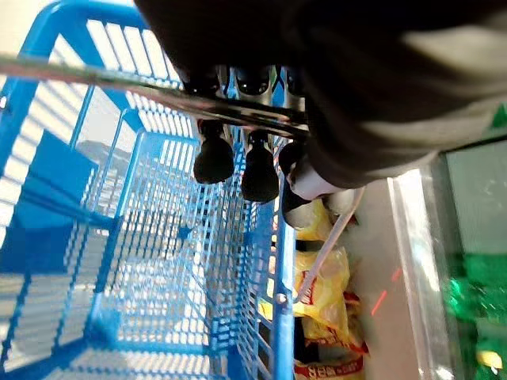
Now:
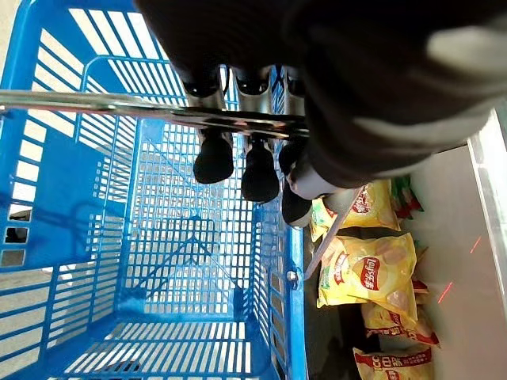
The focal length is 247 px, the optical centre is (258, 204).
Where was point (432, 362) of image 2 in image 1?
[364, 370]
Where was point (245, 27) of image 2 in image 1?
on the gripper
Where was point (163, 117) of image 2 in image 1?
moved
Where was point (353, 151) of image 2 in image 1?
on the gripper
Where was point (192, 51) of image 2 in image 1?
on the gripper
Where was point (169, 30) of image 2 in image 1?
on the gripper
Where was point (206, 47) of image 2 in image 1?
on the gripper
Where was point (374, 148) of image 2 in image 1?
on the gripper
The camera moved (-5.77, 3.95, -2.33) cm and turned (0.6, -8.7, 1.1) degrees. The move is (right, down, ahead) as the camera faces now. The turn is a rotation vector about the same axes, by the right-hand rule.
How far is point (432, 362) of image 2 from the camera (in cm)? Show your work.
In image 1: (364, 370)
Lens distortion: small
Without the rotation = (364, 370) rotated by (-0.6, 8.7, -1.1) degrees = (417, 385)
Shift in y = 385 - 362 = 23 px
Pixels from centre = 385 - 204 = 181 px
Depth = (focal length × move down - pixels from centre × move ahead) / shift = (247 × 3.95 - 181 × (-2.33)) / 23 = (975.65 - (-421.73)) / 23 = 1397.38 / 23 = 60.8 cm
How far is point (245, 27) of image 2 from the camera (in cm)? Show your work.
In image 1: it moves with the camera, so can't triangulate
Estimated depth ≈ 6.1 cm
